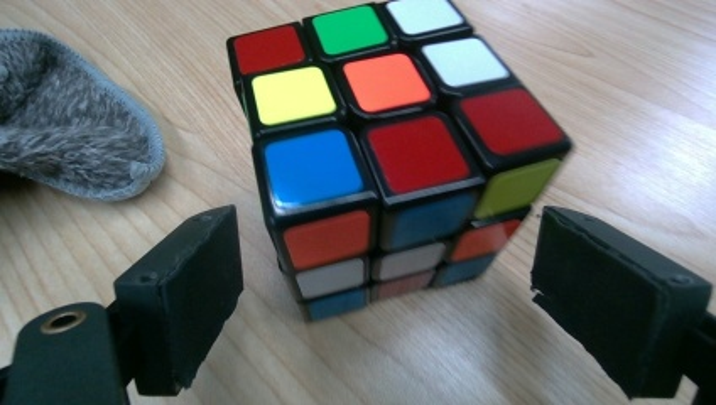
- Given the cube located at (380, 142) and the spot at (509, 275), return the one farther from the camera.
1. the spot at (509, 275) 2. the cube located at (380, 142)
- 1
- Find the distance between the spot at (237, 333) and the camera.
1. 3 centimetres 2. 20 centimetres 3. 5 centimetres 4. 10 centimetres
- 4
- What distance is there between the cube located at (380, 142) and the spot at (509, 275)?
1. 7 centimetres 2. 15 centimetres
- 1
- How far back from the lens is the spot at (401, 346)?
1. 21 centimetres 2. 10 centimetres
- 2
